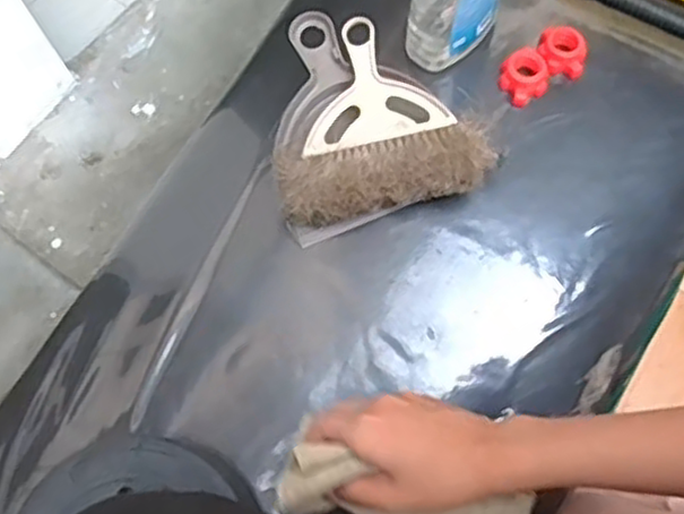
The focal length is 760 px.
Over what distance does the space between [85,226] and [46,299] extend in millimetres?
146

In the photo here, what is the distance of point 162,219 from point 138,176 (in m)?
0.660

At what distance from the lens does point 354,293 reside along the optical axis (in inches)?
25.62

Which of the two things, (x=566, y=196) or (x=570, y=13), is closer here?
(x=566, y=196)

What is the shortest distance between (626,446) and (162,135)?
110.2 centimetres

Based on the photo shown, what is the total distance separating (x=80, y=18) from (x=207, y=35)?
0.527 meters

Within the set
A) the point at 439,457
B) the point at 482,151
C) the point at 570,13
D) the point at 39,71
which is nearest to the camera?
the point at 439,457

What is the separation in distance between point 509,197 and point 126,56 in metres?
1.001

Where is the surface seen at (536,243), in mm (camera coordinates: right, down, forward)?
(161, -11, 627)

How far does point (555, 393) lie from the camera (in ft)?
2.093

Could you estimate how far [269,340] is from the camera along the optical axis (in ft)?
2.137

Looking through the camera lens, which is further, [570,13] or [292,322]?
[570,13]

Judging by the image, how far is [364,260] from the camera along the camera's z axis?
0.654 metres

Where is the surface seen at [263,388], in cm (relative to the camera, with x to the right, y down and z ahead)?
(-6.4, 10.9, 64.0)

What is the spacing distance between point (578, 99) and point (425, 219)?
0.175m

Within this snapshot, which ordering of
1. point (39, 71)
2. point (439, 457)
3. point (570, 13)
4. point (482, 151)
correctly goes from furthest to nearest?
point (39, 71), point (570, 13), point (482, 151), point (439, 457)

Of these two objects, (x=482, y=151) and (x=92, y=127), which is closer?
(x=482, y=151)

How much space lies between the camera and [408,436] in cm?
44.3

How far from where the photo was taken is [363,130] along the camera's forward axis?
640 millimetres

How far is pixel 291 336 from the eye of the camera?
2.133ft

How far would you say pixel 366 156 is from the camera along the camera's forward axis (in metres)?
0.629

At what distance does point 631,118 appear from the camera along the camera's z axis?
2.206ft

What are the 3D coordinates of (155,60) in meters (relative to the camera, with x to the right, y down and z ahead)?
(-0.343, -0.362, 1.409)
